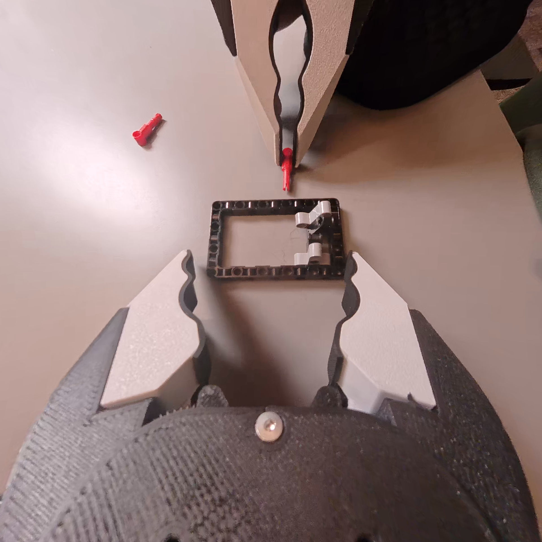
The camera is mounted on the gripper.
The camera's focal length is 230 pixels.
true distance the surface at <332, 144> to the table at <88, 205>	0.193 m
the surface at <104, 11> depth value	0.236 m
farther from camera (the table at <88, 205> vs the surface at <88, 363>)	the table at <88, 205>
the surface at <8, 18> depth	0.239 m
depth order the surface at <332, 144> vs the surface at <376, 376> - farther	the surface at <332, 144>
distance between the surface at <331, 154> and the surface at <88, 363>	0.190 m
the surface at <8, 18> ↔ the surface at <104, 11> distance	0.102 m
